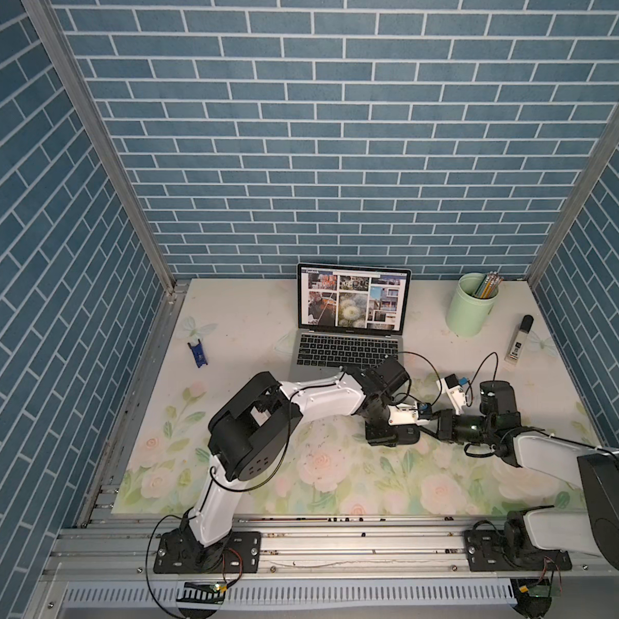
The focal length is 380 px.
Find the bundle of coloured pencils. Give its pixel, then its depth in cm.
(488, 287), 100.6 cm
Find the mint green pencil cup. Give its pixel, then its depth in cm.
(467, 318), 107.2 cm
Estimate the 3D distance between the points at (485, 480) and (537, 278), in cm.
70.5
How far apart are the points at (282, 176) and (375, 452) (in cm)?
72.3
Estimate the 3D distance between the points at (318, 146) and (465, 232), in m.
0.496
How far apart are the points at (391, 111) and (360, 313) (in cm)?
50.1
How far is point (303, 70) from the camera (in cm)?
79.7
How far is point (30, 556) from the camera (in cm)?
69.7
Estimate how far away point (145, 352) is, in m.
1.117
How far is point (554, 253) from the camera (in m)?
1.152
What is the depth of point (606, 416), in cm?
93.7
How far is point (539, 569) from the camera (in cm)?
72.9
